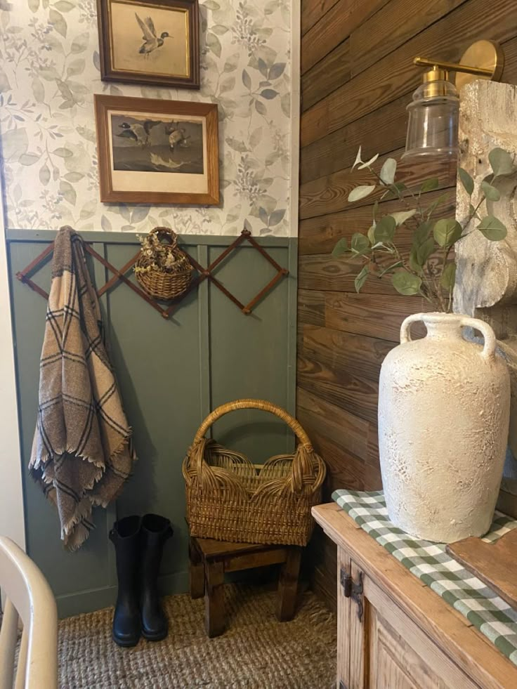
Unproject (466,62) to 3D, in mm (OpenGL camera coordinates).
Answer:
(431, 586, -1100)

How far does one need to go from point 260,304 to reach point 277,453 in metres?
0.60

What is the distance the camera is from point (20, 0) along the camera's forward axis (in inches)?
65.8

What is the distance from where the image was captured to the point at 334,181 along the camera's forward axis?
1.72 meters

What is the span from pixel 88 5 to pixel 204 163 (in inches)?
23.8

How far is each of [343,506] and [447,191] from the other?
742 mm

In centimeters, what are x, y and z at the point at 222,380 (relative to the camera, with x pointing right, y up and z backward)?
(-14, -14, -202)

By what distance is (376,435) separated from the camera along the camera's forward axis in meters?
1.55

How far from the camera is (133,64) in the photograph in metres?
1.78

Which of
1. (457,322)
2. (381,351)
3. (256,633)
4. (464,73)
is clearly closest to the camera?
(457,322)

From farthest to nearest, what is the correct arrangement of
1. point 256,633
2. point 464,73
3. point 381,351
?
point 256,633
point 381,351
point 464,73

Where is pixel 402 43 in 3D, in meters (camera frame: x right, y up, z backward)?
(0.36, 0.76, -1.34)

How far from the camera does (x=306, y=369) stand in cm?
200

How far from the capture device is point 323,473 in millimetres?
1735

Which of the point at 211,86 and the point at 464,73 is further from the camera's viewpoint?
the point at 211,86

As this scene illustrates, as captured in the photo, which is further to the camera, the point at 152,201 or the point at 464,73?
the point at 152,201

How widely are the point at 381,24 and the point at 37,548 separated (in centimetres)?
198

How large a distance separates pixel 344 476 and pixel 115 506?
0.84 metres

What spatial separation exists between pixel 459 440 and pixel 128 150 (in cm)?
148

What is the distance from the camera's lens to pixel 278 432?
2100 millimetres

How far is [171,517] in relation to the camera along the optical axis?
2023mm

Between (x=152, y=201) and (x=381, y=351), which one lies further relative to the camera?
(x=152, y=201)

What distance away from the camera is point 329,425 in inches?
72.2
